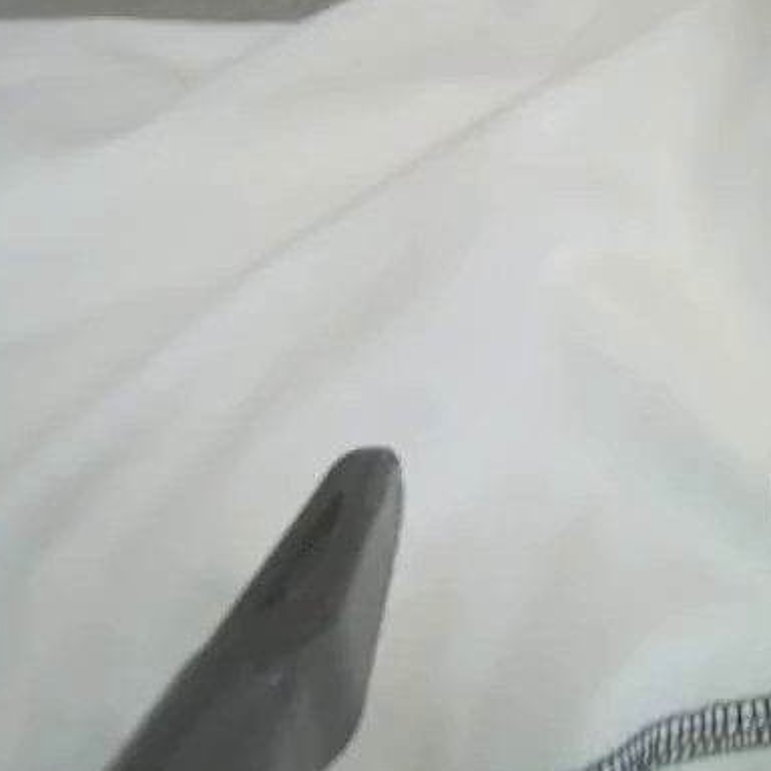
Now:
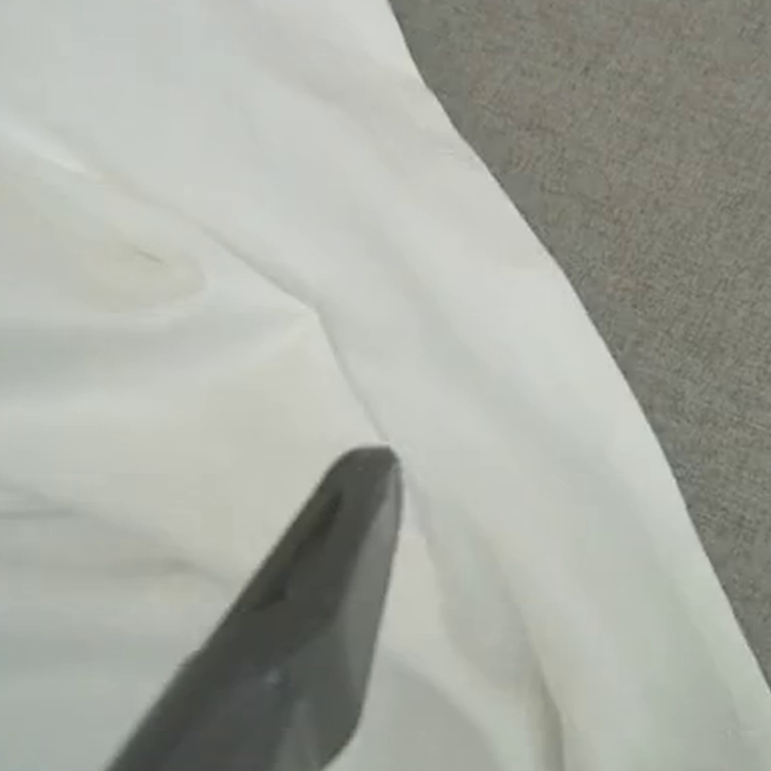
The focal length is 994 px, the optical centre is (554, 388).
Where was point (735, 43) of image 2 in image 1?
hidden
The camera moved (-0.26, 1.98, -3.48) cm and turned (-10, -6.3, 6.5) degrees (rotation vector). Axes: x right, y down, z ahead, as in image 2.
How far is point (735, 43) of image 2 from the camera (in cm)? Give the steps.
Match in image 1: hidden, so can't triangulate
Depth by eye ≈ 23.2 cm
